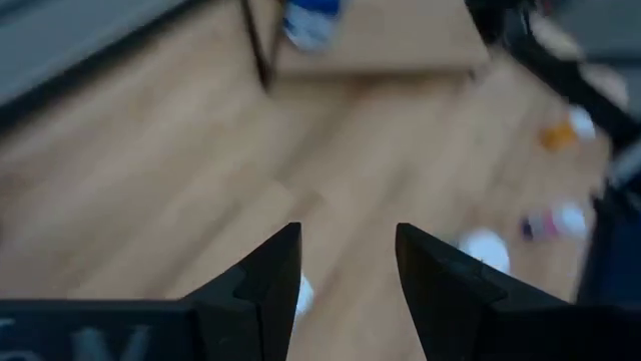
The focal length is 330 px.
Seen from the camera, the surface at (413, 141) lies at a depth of 508 mm.
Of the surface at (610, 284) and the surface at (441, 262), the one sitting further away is the surface at (610, 284).
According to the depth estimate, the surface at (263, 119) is 447 mm from the camera.
